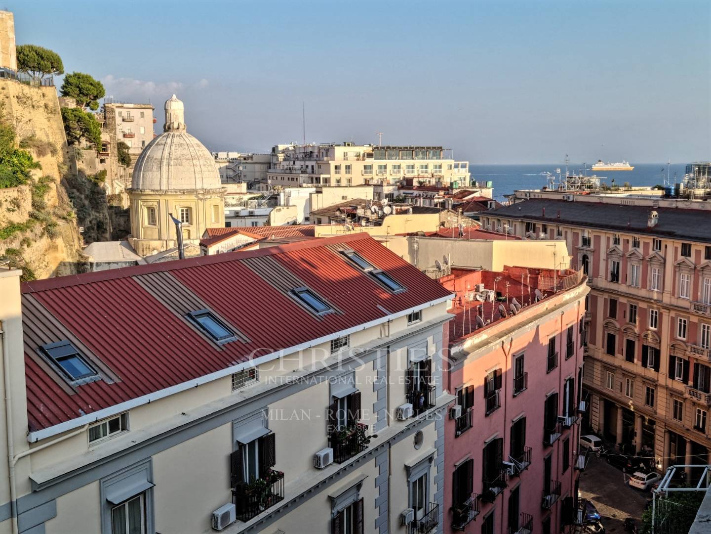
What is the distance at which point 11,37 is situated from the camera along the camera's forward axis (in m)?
64.4

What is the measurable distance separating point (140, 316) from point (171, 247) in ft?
127

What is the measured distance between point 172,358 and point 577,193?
52536 mm

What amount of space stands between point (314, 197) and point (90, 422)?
55760 mm

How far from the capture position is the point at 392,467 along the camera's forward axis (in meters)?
18.1

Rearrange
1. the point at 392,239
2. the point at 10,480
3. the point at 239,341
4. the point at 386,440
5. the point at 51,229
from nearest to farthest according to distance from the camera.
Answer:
the point at 10,480, the point at 239,341, the point at 386,440, the point at 392,239, the point at 51,229

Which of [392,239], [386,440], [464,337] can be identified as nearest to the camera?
[386,440]

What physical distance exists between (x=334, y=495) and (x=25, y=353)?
306 inches

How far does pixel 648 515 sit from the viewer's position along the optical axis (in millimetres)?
18469

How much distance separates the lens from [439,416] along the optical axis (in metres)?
20.1

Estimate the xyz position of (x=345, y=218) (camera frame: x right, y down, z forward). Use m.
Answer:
(-0.67, -3.18, 46.75)

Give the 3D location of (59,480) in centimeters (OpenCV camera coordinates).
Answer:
(-449, 322, 1072)

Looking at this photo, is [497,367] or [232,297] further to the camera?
[497,367]

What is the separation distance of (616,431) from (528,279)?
78.6ft

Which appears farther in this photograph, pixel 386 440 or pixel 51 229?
pixel 51 229

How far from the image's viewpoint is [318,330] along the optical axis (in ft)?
51.9

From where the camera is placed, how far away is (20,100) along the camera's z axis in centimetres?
6059

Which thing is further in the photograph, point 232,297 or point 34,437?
point 232,297

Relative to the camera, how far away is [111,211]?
77750 mm

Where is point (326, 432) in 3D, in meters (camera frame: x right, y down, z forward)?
(-0.66, 3.78, 16.16)

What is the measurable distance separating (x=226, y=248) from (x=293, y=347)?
905 inches

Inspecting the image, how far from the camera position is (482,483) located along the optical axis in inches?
909

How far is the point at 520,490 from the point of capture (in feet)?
84.0
